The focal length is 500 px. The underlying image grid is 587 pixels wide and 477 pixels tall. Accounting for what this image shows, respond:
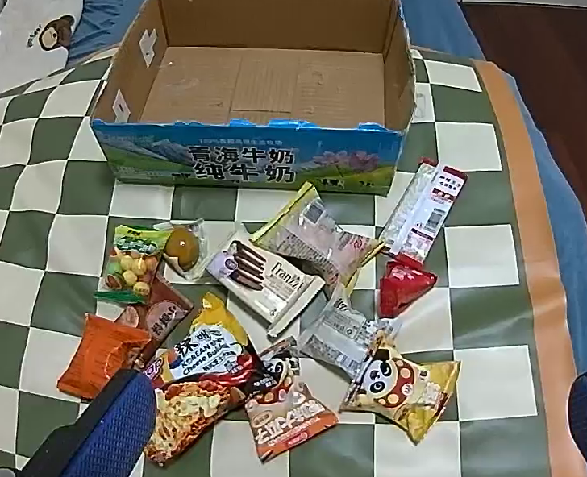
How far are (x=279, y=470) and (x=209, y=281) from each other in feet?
0.694

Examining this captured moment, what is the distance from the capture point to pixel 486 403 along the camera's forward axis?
41.3 cm

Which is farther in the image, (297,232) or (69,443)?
(297,232)

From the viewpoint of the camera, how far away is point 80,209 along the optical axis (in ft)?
1.847

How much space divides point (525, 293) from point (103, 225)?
18.54 inches

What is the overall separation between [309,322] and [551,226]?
0.289 meters

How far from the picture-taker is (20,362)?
1.555 feet

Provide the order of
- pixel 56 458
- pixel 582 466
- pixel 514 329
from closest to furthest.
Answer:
pixel 56 458 < pixel 582 466 < pixel 514 329

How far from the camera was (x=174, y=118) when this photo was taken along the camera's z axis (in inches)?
24.35

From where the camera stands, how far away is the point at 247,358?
1.505 feet

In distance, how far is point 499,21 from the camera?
1939 mm

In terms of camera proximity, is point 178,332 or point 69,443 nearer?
point 69,443

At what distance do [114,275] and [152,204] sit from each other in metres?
0.101

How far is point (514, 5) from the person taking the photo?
2006mm

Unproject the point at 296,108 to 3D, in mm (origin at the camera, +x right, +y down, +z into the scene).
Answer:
(1, -164, 618)

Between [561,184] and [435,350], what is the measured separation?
279mm

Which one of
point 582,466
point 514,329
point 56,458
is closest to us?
point 56,458

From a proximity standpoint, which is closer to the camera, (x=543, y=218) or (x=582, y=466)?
(x=582, y=466)

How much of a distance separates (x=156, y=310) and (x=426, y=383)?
282mm

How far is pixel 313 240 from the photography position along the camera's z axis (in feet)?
1.645

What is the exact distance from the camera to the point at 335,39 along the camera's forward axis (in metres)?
0.657

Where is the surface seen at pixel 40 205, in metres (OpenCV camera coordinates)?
(-0.320, -0.039, 0.568)

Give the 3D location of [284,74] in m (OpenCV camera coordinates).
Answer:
(-0.016, -0.222, 0.652)
